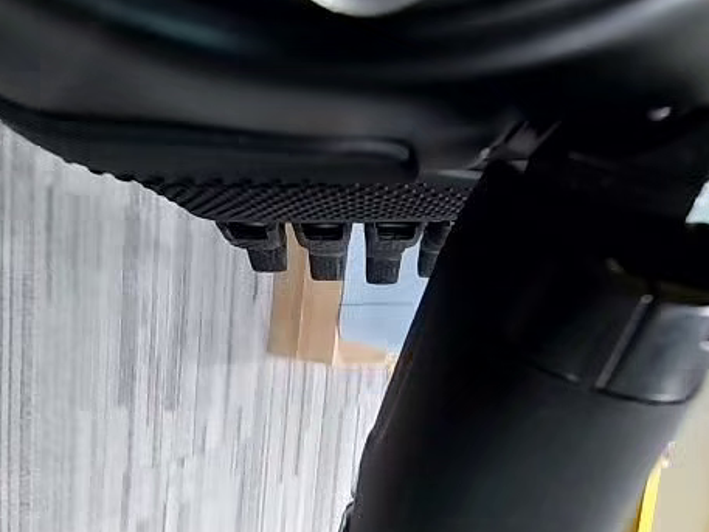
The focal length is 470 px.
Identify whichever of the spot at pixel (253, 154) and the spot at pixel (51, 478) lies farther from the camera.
The spot at pixel (51, 478)
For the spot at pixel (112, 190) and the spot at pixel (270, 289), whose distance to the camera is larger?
The spot at pixel (270, 289)
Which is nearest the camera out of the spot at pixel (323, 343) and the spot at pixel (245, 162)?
The spot at pixel (245, 162)
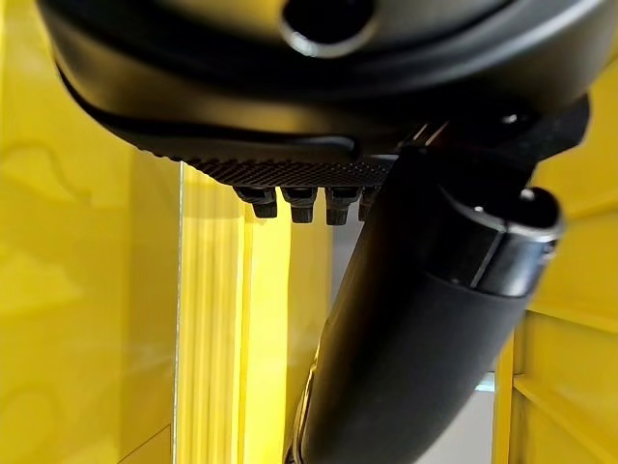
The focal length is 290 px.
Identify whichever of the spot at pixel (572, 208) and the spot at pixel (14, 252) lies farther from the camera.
The spot at pixel (572, 208)
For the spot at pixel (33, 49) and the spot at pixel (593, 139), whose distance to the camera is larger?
The spot at pixel (593, 139)
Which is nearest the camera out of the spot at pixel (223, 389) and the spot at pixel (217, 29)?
The spot at pixel (217, 29)
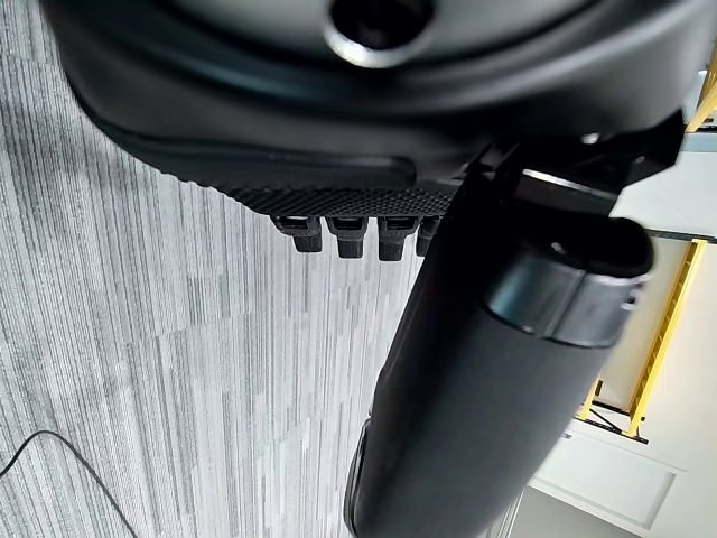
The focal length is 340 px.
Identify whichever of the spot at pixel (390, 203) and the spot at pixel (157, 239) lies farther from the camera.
The spot at pixel (157, 239)
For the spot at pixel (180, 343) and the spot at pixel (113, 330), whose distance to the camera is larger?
The spot at pixel (180, 343)
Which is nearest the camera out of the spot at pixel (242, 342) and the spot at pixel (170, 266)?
The spot at pixel (170, 266)
